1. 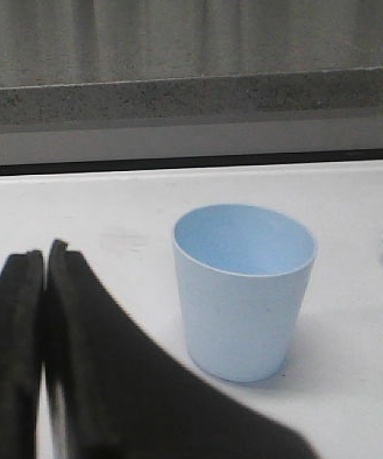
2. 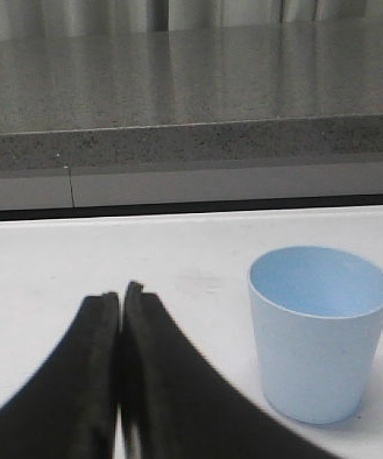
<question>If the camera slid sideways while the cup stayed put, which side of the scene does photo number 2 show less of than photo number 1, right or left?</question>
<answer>Right</answer>
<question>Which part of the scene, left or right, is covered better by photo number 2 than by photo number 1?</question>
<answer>Left</answer>
